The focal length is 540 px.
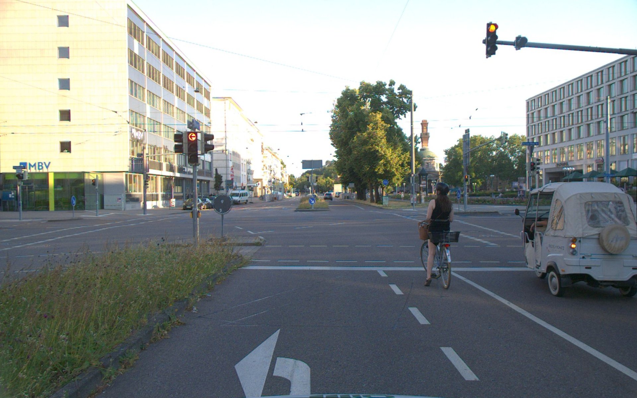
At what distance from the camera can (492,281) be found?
9.88m

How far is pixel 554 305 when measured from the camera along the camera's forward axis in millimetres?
7711

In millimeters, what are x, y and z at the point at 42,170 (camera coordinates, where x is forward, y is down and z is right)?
(55139, -2496, -28938)

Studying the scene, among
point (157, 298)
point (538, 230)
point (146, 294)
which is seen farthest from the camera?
point (538, 230)

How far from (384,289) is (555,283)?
2.75 meters

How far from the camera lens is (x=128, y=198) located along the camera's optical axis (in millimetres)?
61163

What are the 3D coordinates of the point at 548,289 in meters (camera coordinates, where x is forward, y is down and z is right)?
(9.03, 1.51, 3.79)

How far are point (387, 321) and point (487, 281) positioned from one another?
4042 millimetres

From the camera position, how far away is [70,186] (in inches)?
2163

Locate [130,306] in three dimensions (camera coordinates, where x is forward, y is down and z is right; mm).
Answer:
(5964, 1172, -2154)

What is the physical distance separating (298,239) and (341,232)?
3.32 m

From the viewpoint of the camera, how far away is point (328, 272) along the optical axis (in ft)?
35.7

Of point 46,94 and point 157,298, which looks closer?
point 157,298

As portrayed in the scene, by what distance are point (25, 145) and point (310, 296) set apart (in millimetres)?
61197

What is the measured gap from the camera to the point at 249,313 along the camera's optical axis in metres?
7.02

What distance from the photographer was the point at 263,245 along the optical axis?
54.8 ft

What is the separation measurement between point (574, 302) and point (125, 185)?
58.3 metres

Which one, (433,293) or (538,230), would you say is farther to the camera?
(538,230)

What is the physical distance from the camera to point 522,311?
723 centimetres

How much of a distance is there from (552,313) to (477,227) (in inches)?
676

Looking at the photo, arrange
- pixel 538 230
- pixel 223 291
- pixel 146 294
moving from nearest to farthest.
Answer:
1. pixel 146 294
2. pixel 223 291
3. pixel 538 230

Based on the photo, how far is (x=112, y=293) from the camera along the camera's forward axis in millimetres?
5970
